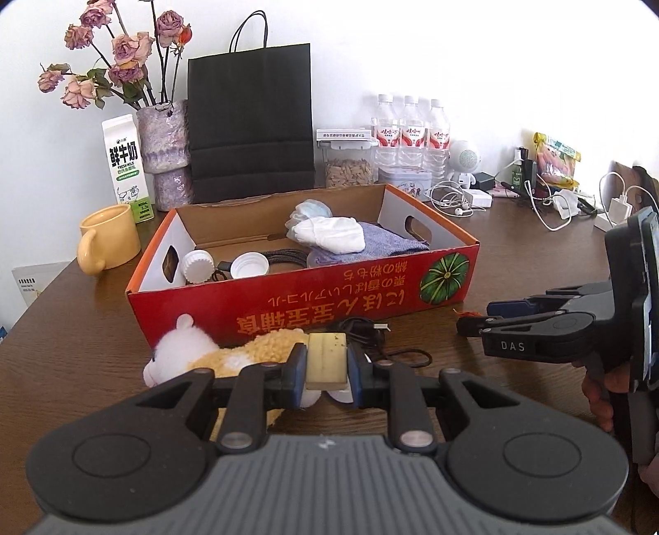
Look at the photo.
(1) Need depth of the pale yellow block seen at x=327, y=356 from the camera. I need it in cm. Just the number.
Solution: 13.7
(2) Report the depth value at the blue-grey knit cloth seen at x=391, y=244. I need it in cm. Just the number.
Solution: 29.9
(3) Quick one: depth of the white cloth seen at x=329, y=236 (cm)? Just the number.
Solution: 31.0
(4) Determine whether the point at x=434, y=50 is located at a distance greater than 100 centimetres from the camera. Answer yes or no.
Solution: No
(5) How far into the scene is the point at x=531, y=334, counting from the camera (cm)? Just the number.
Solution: 16.5
